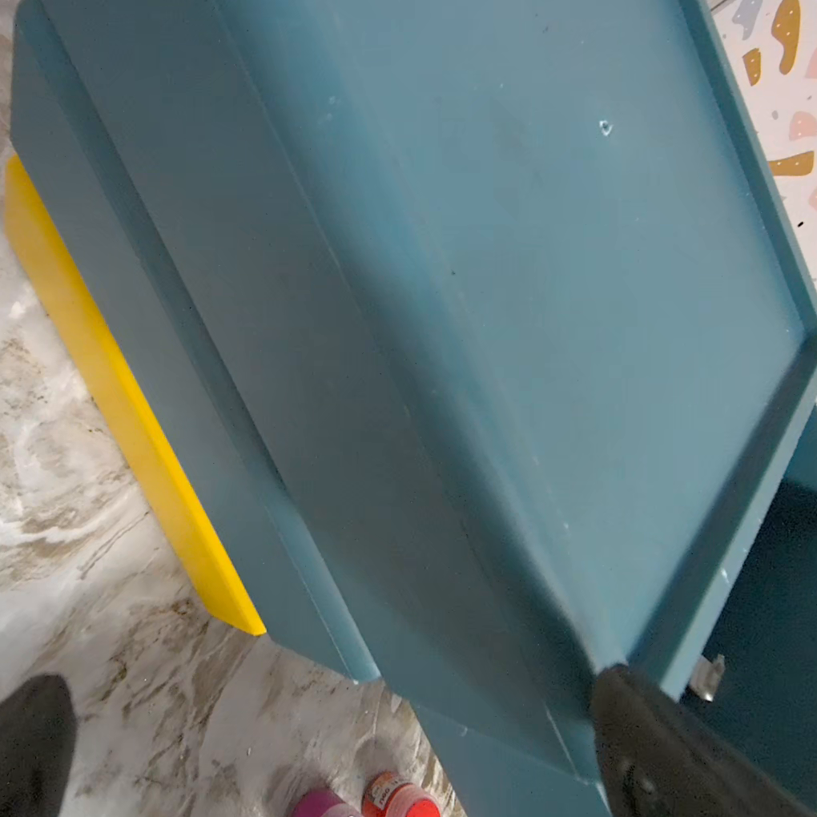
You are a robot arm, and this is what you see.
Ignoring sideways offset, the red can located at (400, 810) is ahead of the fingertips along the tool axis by 4.0 in.
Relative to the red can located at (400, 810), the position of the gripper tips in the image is higher.
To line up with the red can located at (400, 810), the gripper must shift right.
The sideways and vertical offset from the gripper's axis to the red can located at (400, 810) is 1.5 in right and 9.1 in down.
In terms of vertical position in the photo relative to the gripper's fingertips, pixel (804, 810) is further down.
